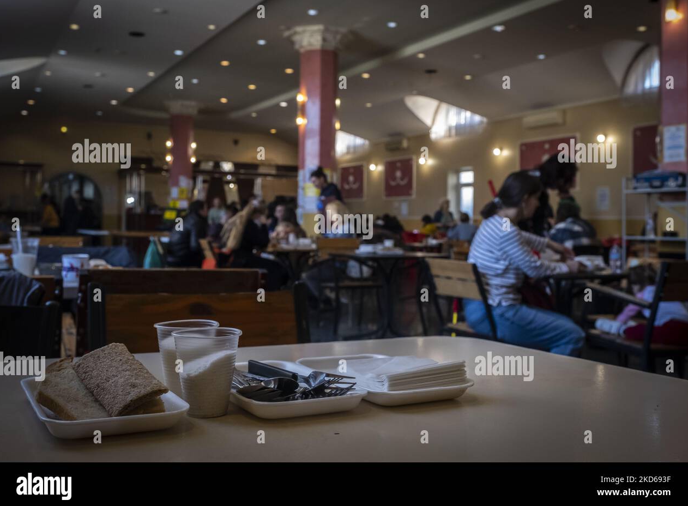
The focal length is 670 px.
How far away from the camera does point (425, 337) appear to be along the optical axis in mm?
1526

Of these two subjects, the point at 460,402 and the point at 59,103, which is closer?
the point at 460,402

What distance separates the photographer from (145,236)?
42.7ft

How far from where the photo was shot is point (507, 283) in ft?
10.2

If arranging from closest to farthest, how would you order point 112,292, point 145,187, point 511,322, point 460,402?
point 460,402 < point 112,292 < point 511,322 < point 145,187

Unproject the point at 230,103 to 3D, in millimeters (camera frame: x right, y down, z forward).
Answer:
(-2874, -3770, 16998)

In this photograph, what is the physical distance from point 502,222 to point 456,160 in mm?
13918

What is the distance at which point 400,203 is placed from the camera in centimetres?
1887

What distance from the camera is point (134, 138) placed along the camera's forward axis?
66.6ft

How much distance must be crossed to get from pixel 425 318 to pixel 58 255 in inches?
146

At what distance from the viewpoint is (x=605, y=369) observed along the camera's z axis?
3.95ft

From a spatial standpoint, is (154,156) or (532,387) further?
(154,156)

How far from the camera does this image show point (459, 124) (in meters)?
16.4

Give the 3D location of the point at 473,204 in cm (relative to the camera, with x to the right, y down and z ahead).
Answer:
(316, -118, 1640)

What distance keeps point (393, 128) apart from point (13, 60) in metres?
9.33

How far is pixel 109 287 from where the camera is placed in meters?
2.20

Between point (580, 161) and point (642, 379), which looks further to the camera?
point (580, 161)

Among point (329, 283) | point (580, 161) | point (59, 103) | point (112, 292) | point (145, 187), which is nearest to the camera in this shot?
point (112, 292)

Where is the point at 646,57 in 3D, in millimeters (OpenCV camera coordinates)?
(5059, -3265, 11233)

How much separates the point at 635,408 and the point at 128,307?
3.57ft

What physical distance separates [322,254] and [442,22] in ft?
17.4

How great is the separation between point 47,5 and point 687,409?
9878 mm

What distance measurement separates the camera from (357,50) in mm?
11619
